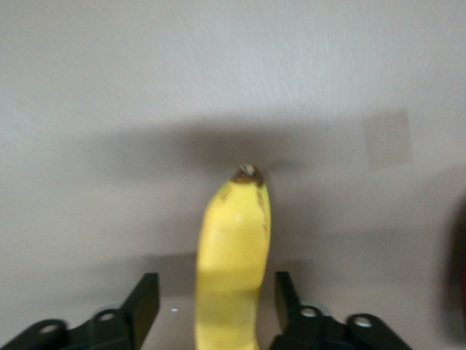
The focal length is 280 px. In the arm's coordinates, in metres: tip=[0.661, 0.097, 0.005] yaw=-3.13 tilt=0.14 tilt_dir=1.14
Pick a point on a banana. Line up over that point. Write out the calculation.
Banana: at (235, 231)
Going straight down, the gripper lands at: (217, 285)
Gap right in the picture ≈ 0.012 m
Gap up in the picture ≈ 0.040 m
Picture right, in the arm's axes = (cos(yaw), sin(yaw)) = (cos(-3.13), sin(-3.13)) = (-1.000, -0.012)
Picture up, in the arm's axes = (-sin(yaw), cos(yaw)) = (0.012, -1.000)
Move = gap right × picture right + gap up × picture up = 0.012 × (-1.000, -0.012) + 0.040 × (0.012, -1.000) = (-0.012, -0.040) m
Goal = tip + move = (0.661, 0.097) + (-0.012, -0.040) = (0.649, 0.057) m
Length of the move = √((-0.012)² + (-0.040)²) = 0.042 m
Already lined up (within 0.02 m)? 0.042 ≥ 0.02, so no
